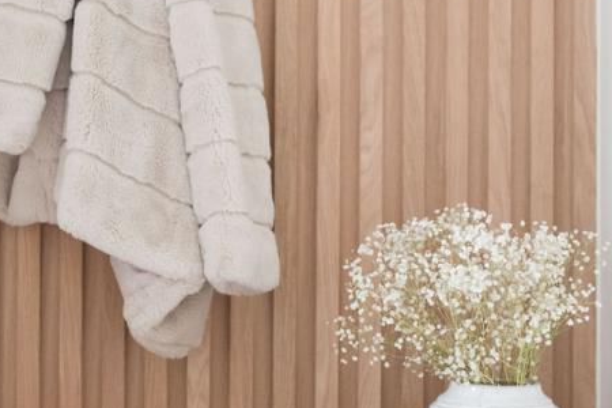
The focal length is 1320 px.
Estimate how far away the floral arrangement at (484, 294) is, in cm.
174.9
